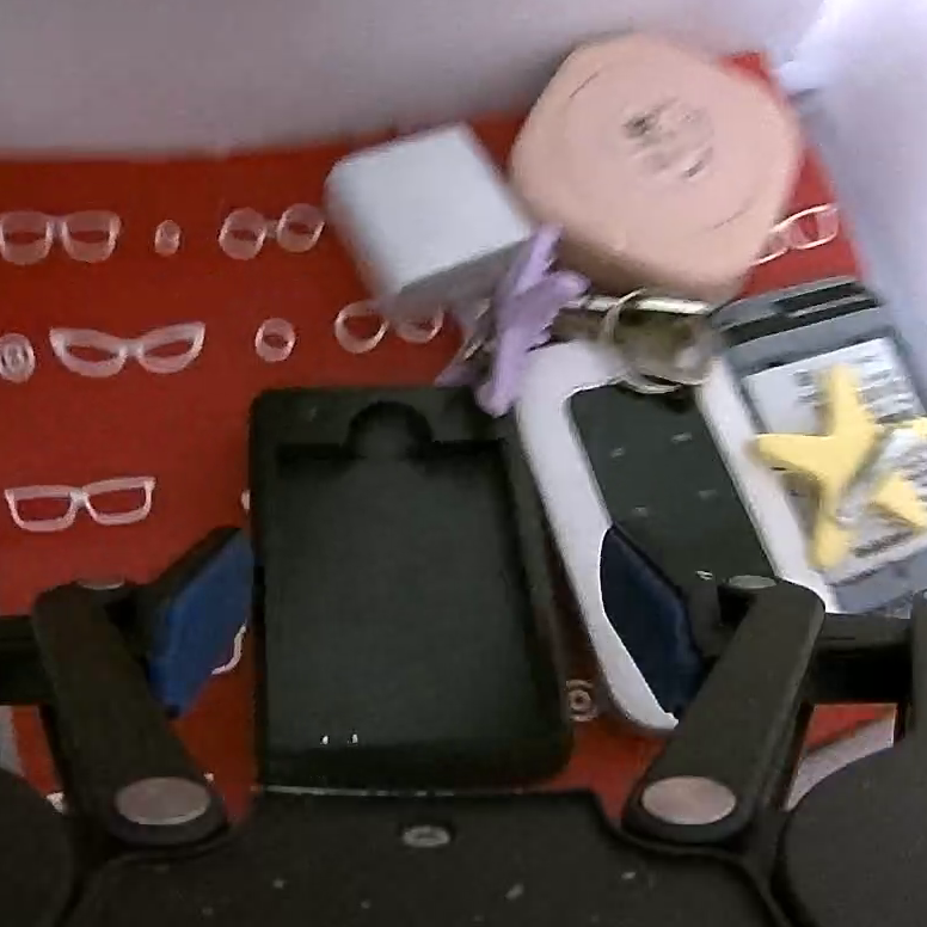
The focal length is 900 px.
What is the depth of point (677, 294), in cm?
22.9
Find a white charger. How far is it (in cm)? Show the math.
Pixel: (431, 223)
Edge pixels: (387, 143), (475, 302)
Size in the image = sqrt((475 - 387)^2 + (302 - 143)^2) = 182 px
Physical size ≈ 5.0 cm
Distance from the camera = focal length * physical size / size in the image = 900 * 5.0 / 182 = 24.7 cm
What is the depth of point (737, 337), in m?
0.235
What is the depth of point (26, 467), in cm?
19.5
